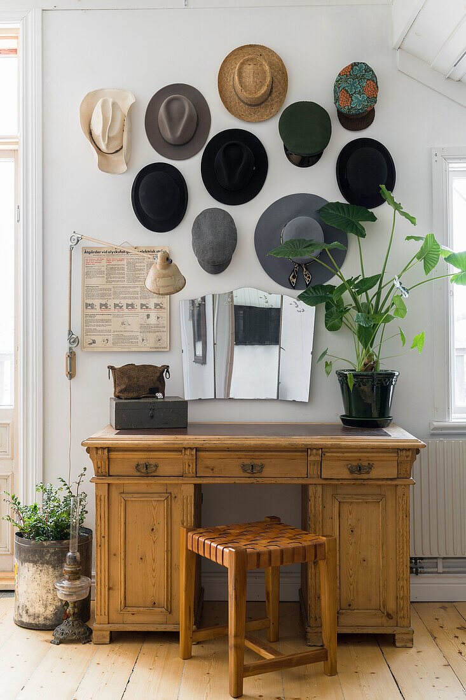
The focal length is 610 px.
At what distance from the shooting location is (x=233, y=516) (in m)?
2.88

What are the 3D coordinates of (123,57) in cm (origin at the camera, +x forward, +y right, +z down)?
(290, -52, -139)

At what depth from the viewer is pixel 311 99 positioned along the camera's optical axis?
2.87 metres

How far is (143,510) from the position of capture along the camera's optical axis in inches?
93.0

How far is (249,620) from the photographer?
100 inches

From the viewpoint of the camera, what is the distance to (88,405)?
2906 mm

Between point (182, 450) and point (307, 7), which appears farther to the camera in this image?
point (307, 7)

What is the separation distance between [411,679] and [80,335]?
6.49 feet

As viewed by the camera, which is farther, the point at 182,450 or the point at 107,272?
the point at 107,272

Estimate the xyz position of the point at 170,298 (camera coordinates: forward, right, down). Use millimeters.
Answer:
(2889, -299, -246)

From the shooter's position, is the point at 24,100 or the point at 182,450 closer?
the point at 182,450

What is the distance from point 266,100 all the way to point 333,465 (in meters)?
1.71

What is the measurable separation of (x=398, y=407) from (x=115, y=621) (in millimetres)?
1550

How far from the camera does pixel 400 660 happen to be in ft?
7.38

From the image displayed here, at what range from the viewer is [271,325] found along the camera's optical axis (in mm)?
2859

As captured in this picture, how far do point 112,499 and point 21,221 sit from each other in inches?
55.8

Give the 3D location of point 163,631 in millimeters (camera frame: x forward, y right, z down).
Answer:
(2475, -284, 1144)

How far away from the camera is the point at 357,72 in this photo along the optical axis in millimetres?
2777

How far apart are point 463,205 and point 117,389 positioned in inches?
72.7

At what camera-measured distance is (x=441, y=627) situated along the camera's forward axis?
254 centimetres

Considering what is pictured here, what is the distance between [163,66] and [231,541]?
219 cm
